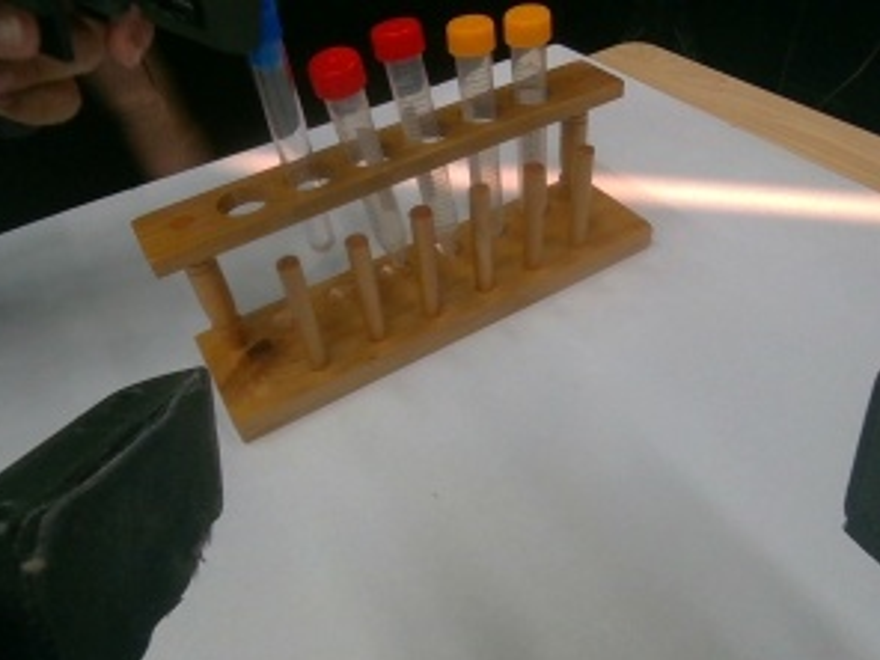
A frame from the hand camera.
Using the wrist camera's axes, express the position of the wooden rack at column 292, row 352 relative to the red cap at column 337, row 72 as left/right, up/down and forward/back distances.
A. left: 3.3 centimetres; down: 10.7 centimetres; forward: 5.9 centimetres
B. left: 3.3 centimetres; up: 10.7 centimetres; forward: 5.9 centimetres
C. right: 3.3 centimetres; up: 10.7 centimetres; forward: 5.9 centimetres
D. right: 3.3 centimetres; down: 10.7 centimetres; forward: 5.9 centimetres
A. left: 3.3 centimetres; down: 10.7 centimetres; forward: 5.9 centimetres
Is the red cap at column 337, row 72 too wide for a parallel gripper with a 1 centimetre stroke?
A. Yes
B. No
A. Yes
